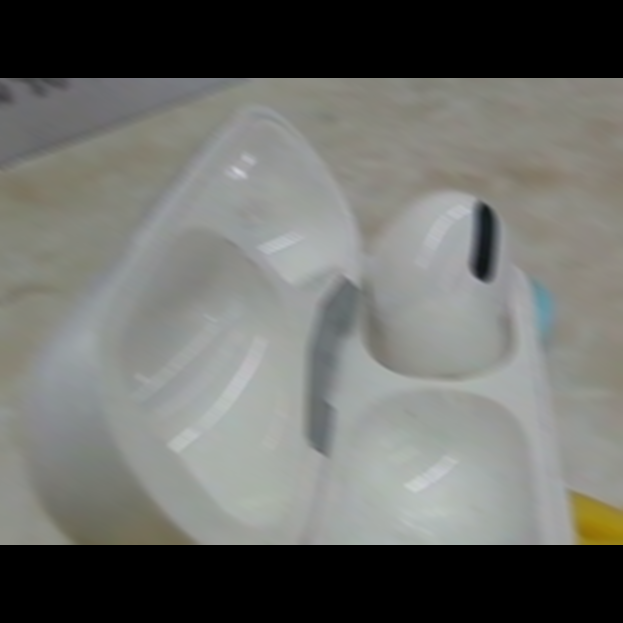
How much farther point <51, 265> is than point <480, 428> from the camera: 353mm.
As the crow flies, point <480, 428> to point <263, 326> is 21mm.
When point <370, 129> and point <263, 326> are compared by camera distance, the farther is point <370, 129>.
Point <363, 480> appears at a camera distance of 70mm.
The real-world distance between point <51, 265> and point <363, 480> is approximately 381mm.
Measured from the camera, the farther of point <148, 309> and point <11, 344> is point <11, 344>.
